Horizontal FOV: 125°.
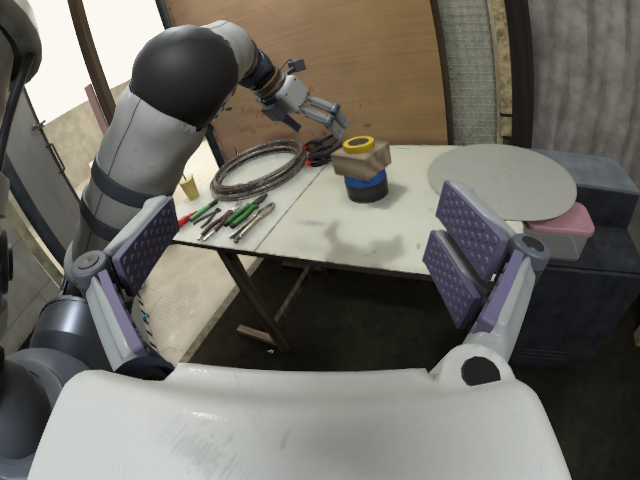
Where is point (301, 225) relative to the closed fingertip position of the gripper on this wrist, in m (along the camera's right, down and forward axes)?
(-0.040, -0.026, 0.619)

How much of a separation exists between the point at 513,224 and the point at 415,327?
767mm

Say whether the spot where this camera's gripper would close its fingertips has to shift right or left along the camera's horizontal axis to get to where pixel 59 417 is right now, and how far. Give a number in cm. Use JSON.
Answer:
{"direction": "left", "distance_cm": 3.1}

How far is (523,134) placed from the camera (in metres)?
0.828

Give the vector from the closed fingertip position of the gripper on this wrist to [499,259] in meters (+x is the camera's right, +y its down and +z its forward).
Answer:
(0.067, 0.017, -0.044)

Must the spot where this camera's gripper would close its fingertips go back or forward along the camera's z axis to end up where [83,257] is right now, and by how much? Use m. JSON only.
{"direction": "back", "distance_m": 0.052}

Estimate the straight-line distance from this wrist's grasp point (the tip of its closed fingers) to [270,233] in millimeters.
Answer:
637

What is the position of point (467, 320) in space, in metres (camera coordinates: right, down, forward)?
(0.058, 0.031, 0.102)

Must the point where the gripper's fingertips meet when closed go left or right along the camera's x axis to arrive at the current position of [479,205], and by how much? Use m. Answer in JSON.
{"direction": "right", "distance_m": 0.067}

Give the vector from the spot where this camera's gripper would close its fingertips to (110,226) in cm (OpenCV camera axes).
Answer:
(-17.4, -0.1, 7.9)

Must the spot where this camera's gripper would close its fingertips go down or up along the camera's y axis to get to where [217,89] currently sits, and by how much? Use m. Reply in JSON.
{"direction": "up", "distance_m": 0.097}

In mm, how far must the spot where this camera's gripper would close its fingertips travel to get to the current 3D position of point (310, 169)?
913

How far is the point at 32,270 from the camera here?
71.9cm

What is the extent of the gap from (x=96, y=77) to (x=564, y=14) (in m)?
2.554

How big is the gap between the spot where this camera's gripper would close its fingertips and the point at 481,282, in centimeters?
8.0

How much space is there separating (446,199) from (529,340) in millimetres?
991

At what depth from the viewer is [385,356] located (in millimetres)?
1130

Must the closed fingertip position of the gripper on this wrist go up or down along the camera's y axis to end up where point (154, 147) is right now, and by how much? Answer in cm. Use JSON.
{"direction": "up", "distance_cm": 5.8}

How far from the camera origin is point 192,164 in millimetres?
4121

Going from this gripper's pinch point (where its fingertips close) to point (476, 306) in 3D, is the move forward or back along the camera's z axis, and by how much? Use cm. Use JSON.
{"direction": "back", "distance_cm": 3.2}
